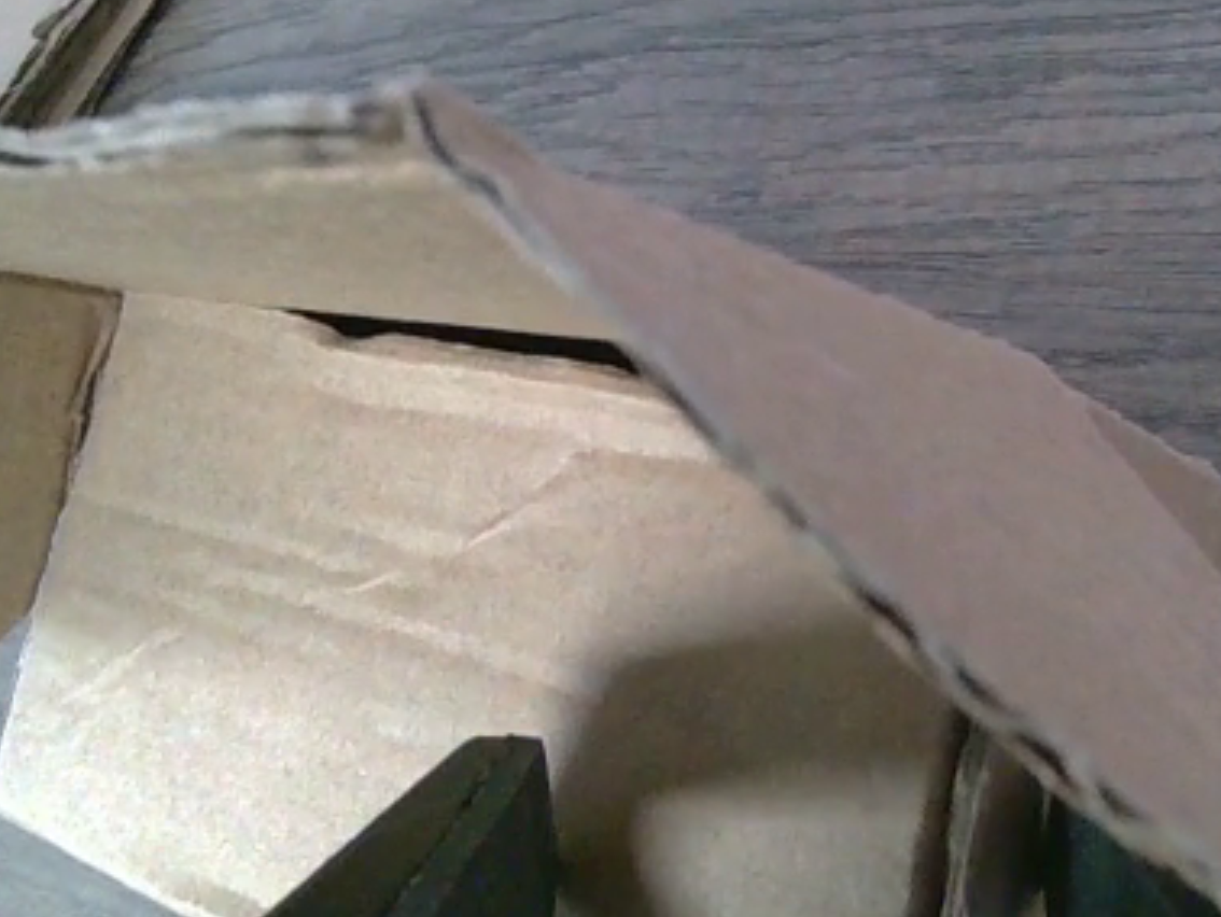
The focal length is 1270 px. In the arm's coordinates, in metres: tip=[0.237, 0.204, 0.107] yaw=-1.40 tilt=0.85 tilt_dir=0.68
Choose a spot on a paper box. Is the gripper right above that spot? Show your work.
Paper box: at (366, 440)
Going straight down, the gripper lands at: (799, 816)
Gap right in the picture ≈ -0.042 m
Gap up in the picture ≈ 0.032 m
Picture right, in the arm's axes = (cos(yaw), sin(yaw)) = (cos(-1.40), sin(-1.40)) = (0.170, -0.985)
Picture up, in the arm's axes = (-sin(yaw), cos(yaw)) = (0.985, 0.170)
Move = gap right × picture right + gap up × picture up = -0.042 × (0.170, -0.985) + 0.032 × (0.985, 0.170) = (0.024, 0.047) m
Goal = tip + move = (0.237, 0.204) + (0.024, 0.047) = (0.261, 0.251) m
Length of the move = √(0.024² + 0.047²) = 0.053 m
Lined up (within 0.02 m)? 0.053 ≥ 0.02, so no
